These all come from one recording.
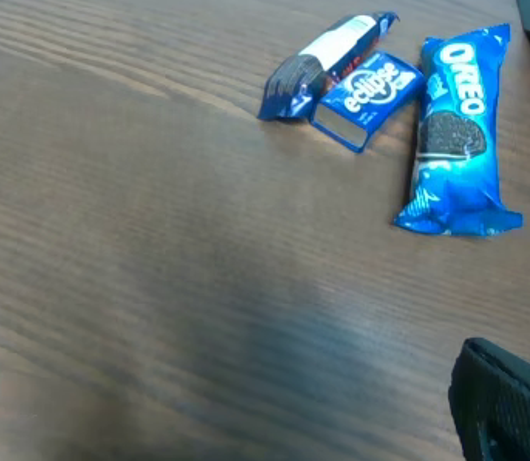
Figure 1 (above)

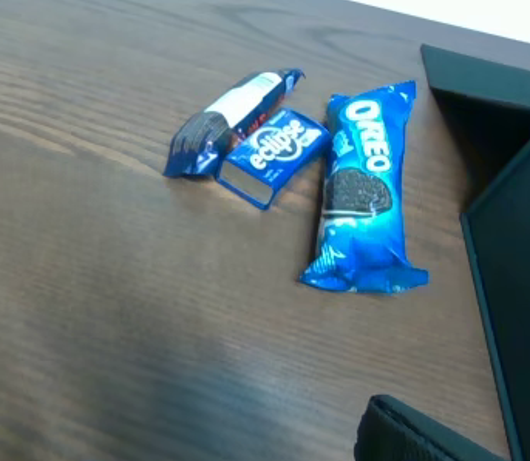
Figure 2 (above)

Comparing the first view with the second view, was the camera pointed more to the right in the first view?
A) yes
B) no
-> B) no
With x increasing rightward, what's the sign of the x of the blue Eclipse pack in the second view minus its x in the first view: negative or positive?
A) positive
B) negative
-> B) negative
